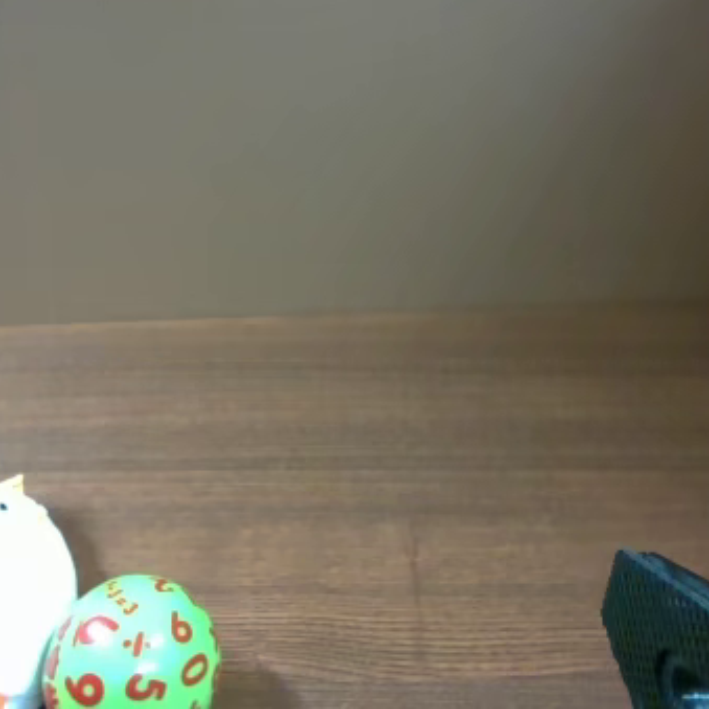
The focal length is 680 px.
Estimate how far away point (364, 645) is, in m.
0.308
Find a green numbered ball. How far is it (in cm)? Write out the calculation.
Position in the image: (134, 653)
Edge pixels: (49, 642), (216, 642)
Apparent size = 216 - 49 = 167 px
Physical size ≈ 6.1 cm
Depth = focal length * physical size / apparent size = 680 * 6.1 / 167 = 24.8 cm
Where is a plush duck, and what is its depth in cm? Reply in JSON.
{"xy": [15, 572], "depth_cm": 27.4}
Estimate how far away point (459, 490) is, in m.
0.403
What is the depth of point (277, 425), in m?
0.473
